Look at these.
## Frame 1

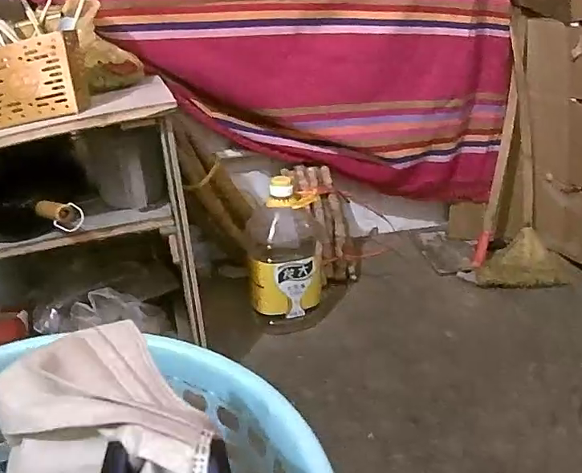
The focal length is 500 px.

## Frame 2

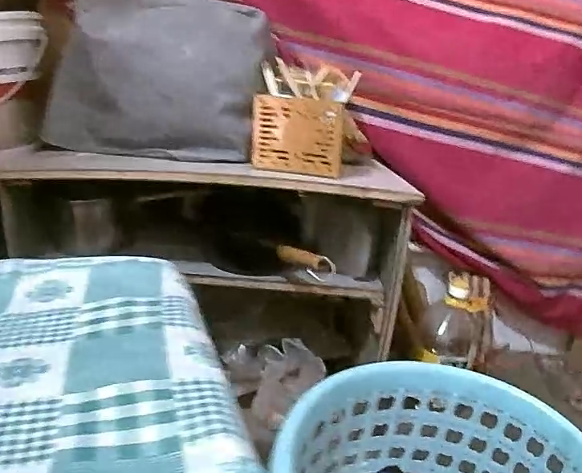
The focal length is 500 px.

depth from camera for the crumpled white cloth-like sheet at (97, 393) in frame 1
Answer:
128 millimetres, roughly.
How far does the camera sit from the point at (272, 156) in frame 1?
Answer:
The camera is 1209 millimetres from the point at (272, 156) in frame 1.
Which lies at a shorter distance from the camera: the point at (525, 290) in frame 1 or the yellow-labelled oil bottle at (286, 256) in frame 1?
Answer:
That would be the yellow-labelled oil bottle at (286, 256) in frame 1.
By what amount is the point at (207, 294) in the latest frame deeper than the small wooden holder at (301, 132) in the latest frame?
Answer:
Something like 304 millimetres.
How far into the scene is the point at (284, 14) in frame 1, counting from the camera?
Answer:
I'd estimate 1027 millimetres.
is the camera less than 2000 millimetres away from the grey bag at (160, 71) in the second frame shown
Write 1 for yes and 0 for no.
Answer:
1
